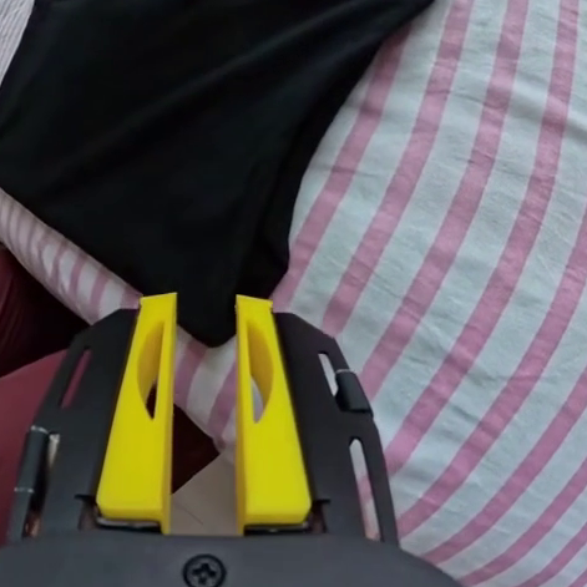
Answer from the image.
point (75, 3) observed depth (mm): 307
sensor-to-point (429, 399) distance (mm): 199
point (281, 435) depth (from camera) (mm): 75
larger camera distance point (469, 183) or point (161, 20): point (161, 20)
point (295, 276) depth estimate (mm): 230
range to point (418, 96) (mm): 208
Euclidean distance point (469, 183) to point (161, 20) (mm): 308
